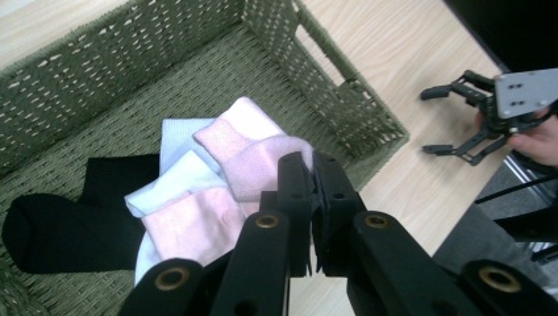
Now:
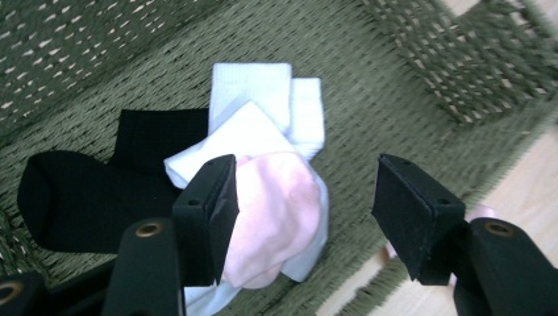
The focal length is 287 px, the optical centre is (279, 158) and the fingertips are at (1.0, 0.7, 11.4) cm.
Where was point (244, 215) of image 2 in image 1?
[186, 235]
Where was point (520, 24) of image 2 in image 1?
[368, 98]
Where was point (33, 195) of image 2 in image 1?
[15, 231]
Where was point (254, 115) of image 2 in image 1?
[194, 159]
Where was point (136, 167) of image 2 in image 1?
[101, 203]
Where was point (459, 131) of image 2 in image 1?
[353, 161]
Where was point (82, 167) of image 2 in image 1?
[56, 206]
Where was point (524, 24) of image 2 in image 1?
[370, 98]
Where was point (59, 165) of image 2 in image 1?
[37, 205]
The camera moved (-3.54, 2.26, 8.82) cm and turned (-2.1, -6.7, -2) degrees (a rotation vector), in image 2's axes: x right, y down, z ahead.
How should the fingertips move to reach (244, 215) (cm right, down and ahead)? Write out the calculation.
Match in image 1: (186, 235)
Lens distortion: small
With the camera's turn undone = (186, 235) rotated by (2.1, 6.7, 2) degrees = (220, 219)
Disparity in x = 220 - 244 = -24 px
Pixels from centre = 220 - 279 = -59 px
Depth = (focal length * move right - pixels from centre * move ahead) / disparity = (287 * (-3.54) - (-59) * 8.82) / (-24) = (-1015.98 - (-520.38)) / (-24) = -495.6 / (-24) = 20.7 cm
Right of the camera = (x - centre x) * depth / focal length = (244 - 279) * 20.7 / 287 = -2.5 cm
Down from the camera = (y - centre y) * depth / focal length = (215 - 158) * 20.7 / 287 = 4.1 cm
Offset = (right, down, depth) - fingertips = (-2.5, 4.1, 20.7) - (1.0, 0.7, 11.4) = (-3.5, 3.4, 9.3) cm
Between the fingers? no
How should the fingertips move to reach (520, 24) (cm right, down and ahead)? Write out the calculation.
Match in image 1: (368, 98)
Lens distortion: small
With the camera's turn undone = (368, 98) rotated by (2.1, 6.7, 2) degrees = (410, 88)
Disparity in x = 410 - 520 = -110 px
Pixels from centre = 410 - 279 = 131 px
Depth = (focal length * move right - pixels from centre * move ahead) / disparity = (287 * (-3.54) - 131 * 8.82) / (-110) = (-1015.98 - 1155.42) / (-110) = -2171.4 / (-110) = 19.7 cm
Right of the camera ≈ 16.7 cm
Down from the camera ≈ -9.3 cm
Offset = (right, down, depth) - fingertips = (16.7, -9.3, 19.7) - (1.0, 0.7, 11.4) = (15.7, -10.0, 8.3) cm
Between the fingers? no
